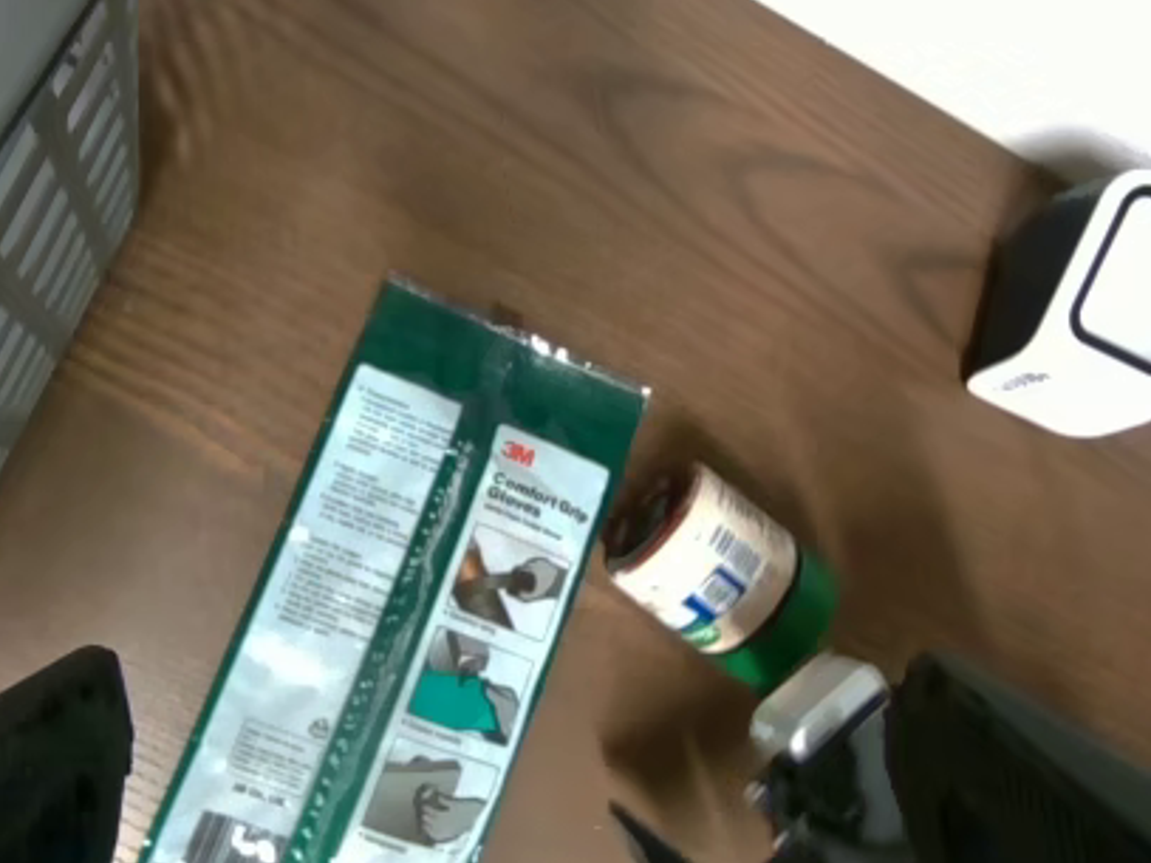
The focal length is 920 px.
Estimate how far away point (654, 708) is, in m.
0.438
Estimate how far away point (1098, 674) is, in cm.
50.4
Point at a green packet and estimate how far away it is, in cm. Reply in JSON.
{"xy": [377, 686], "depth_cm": 39.4}
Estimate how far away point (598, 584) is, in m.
0.441
